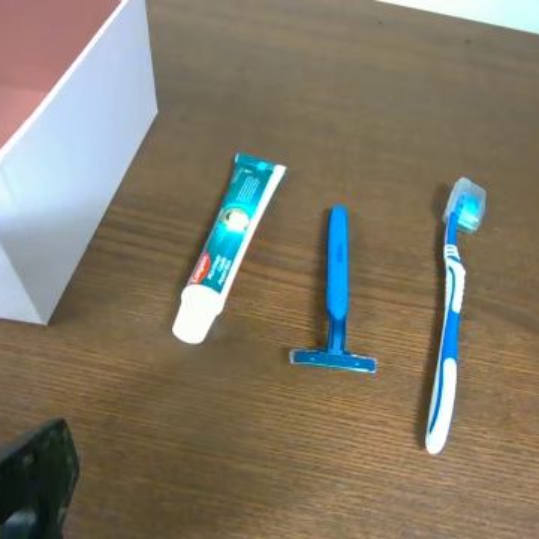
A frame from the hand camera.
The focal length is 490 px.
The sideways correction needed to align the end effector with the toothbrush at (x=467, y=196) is 4.1 inches right.
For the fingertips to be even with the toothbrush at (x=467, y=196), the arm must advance 9.7 inches.
